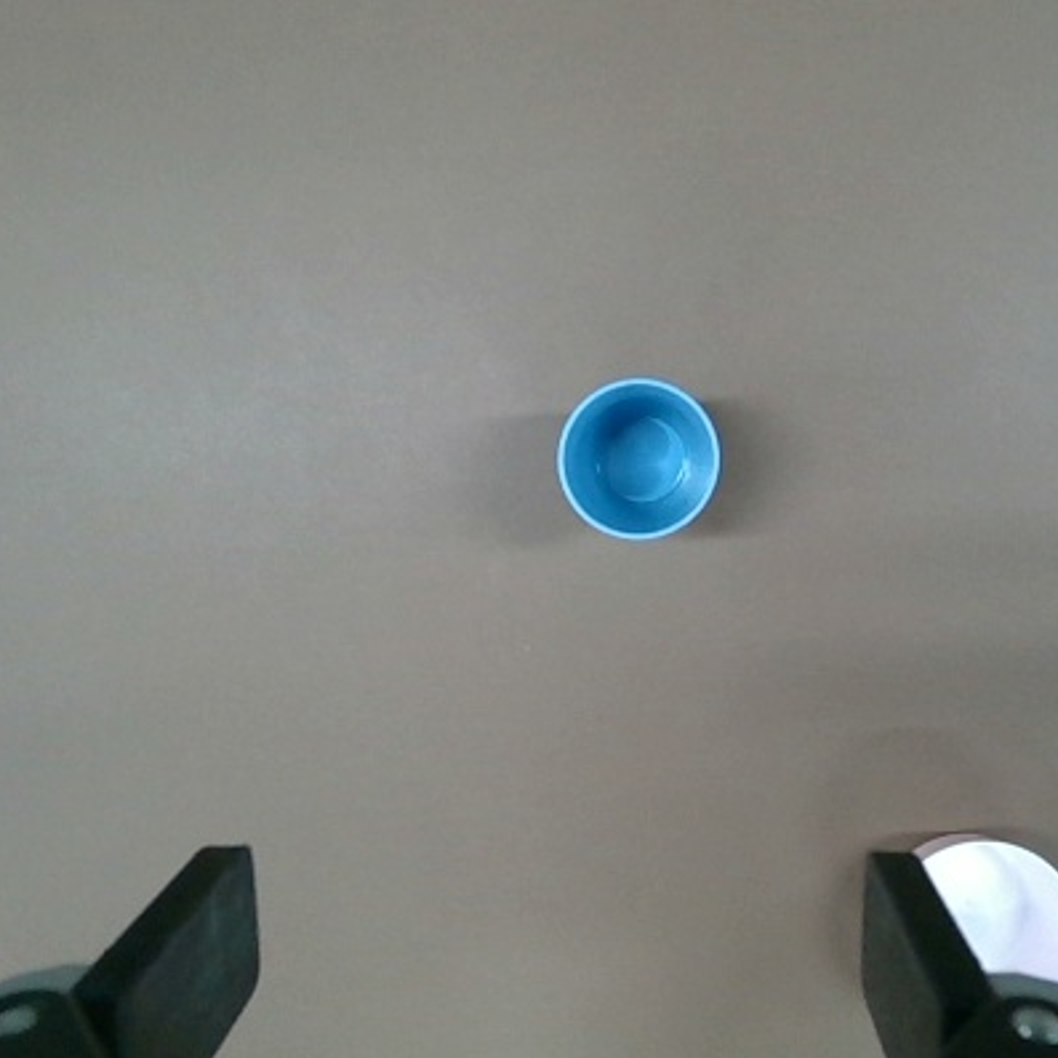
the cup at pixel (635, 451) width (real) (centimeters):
9
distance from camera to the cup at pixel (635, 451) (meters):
0.62
